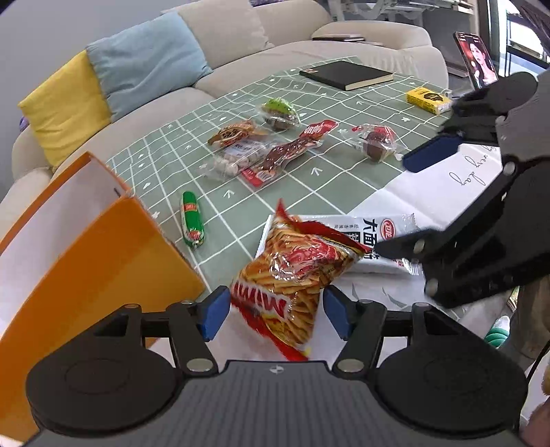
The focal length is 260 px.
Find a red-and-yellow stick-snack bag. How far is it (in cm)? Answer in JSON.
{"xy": [292, 275], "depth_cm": 12.2}
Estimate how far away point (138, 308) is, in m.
0.087
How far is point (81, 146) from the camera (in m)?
0.743
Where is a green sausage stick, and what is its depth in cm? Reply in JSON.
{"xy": [191, 220], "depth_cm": 25.4}
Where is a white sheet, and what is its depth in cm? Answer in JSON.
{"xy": [429, 193], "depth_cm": 22.9}
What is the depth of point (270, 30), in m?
1.002
